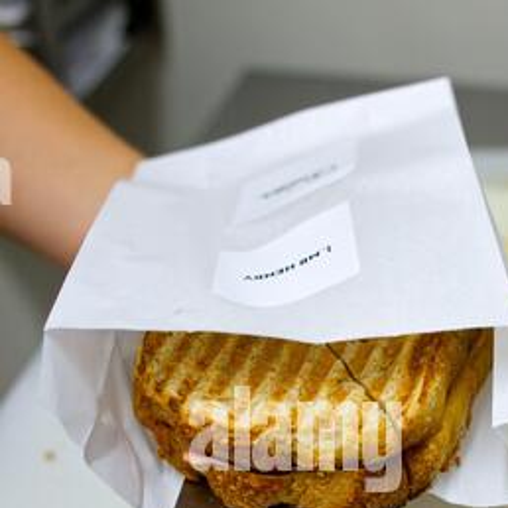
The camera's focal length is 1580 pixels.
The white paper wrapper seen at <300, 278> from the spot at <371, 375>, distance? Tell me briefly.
approx 0.042m
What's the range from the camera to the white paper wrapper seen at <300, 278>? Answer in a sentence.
Its depth is about 0.523m.
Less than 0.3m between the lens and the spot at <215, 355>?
No.
